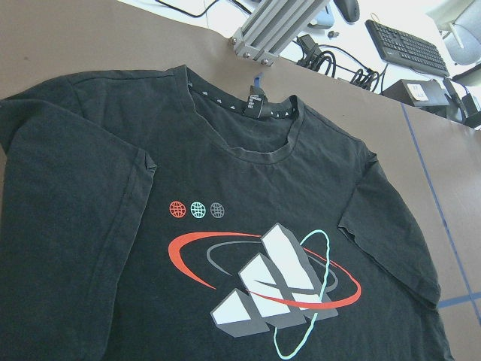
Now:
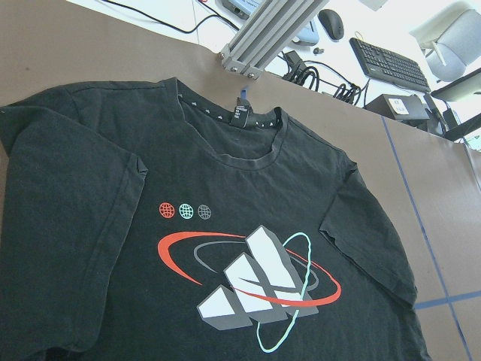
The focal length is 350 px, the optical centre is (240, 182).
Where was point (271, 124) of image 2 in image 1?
[287, 114]
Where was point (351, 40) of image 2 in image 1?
[367, 22]
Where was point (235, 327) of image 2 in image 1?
[251, 333]
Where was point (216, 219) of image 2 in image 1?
[230, 217]
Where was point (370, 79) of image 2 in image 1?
[388, 63]
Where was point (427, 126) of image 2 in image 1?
[446, 113]
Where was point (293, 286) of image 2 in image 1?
[311, 287]
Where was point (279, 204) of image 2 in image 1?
[295, 200]
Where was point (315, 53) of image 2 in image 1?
[329, 36]
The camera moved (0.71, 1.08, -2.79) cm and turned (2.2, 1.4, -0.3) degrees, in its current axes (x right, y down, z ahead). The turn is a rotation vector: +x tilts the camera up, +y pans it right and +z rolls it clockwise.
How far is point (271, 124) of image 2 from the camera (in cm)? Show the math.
In image 1: (287, 114)
Lens distortion: small
With the camera's turn undone = (287, 114) rotated by (-2.2, -1.4, 0.3) degrees = (278, 128)
Disparity in x = 278 - 271 = 7 px, too small to triangulate
Depth ≈ 54.4 cm
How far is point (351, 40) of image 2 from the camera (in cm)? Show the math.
In image 1: (367, 22)
Lens distortion: small
With the camera's turn undone = (367, 22) rotated by (-2.2, -1.4, 0.3) degrees = (356, 40)
Disparity in x = 356 - 351 = 5 px, too small to triangulate
Depth ≈ 113.0 cm
